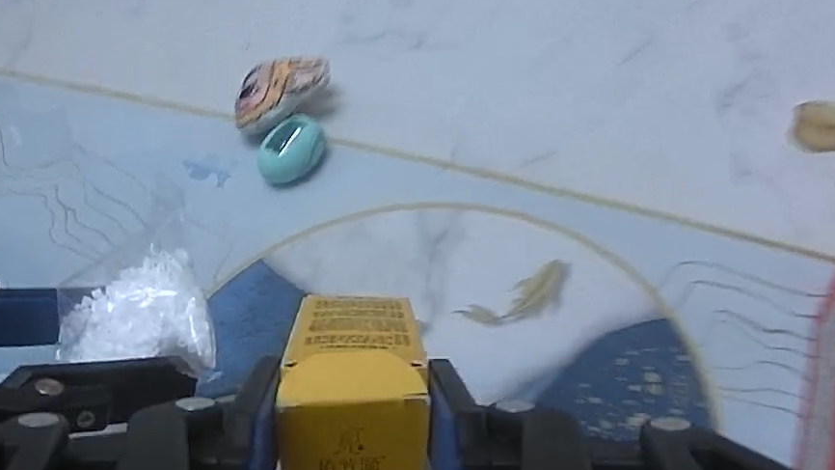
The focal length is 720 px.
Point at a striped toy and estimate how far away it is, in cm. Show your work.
Pixel: (282, 92)
Endpoints: (233, 117), (325, 59)
Apparent span = sqrt((325 - 233)^2 + (117 - 59)^2) = 109 px
True span: about 6.1 cm
Depth = focal length * true span / apparent span = 720 * 6.1 / 109 = 40.3 cm
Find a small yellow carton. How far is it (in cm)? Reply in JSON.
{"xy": [352, 399], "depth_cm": 12.0}
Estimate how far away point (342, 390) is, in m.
0.122
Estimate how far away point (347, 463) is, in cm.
12.2
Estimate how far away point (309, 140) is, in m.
0.373
